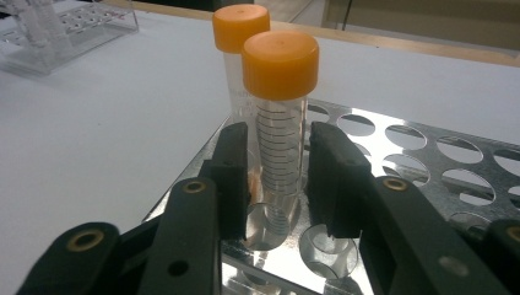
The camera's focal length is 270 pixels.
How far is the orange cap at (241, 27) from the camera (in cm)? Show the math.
Actual size ≈ 2.0 cm
Opposite edges: (213, 31), (269, 25)
Size in the image = √((269 - 213)² + (31 - 25)²) = 56 px
Distance = focal length · actual size / size in the image = 270 · 2.0 / 56 = 9.6 cm
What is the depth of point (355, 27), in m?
1.40
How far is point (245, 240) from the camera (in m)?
0.08
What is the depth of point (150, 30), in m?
0.42
